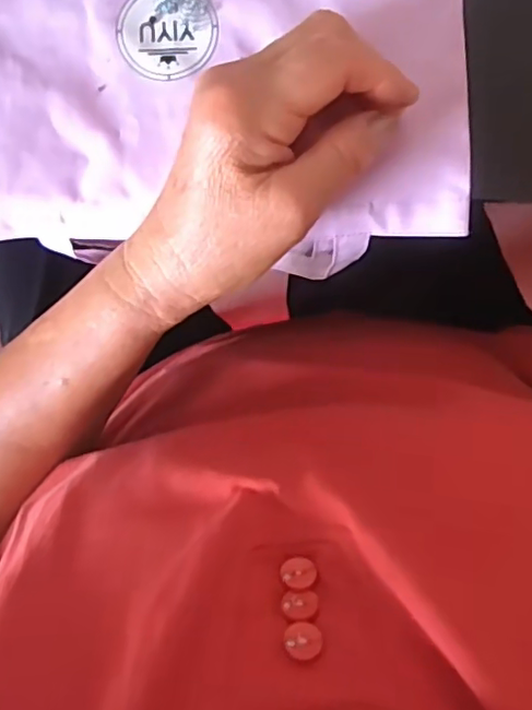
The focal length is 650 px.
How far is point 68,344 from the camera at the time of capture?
0.916 ft

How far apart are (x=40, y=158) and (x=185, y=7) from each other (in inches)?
3.95

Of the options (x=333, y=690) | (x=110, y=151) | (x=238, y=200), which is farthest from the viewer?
(x=110, y=151)

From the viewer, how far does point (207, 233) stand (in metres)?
0.245

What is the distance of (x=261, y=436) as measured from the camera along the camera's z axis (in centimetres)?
28.1

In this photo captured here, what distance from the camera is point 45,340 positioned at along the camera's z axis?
286mm

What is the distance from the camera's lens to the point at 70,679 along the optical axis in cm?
21.3

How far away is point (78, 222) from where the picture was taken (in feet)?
1.017

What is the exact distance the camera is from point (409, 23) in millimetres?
284

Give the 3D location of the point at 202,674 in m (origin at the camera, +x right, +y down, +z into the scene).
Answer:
(-0.020, 0.094, 0.208)

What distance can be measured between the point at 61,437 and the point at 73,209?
109 millimetres

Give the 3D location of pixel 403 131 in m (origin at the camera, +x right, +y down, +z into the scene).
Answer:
(0.063, -0.103, 0.288)

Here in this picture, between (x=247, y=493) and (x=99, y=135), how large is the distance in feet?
0.576

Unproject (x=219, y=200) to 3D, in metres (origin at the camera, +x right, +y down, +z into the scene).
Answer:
(-0.018, -0.059, 0.237)

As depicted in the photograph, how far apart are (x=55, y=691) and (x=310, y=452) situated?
0.118m

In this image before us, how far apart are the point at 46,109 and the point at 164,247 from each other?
10.4 cm

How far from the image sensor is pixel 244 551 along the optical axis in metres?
0.239

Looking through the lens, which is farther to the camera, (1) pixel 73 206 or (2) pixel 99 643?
(1) pixel 73 206

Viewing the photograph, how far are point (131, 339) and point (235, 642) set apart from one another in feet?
0.397

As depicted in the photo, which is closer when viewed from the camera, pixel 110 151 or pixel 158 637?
pixel 158 637

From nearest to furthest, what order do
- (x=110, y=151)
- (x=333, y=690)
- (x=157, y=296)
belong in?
(x=333, y=690) < (x=157, y=296) < (x=110, y=151)

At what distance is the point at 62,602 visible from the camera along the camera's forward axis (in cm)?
23.8

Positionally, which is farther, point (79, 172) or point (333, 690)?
point (79, 172)
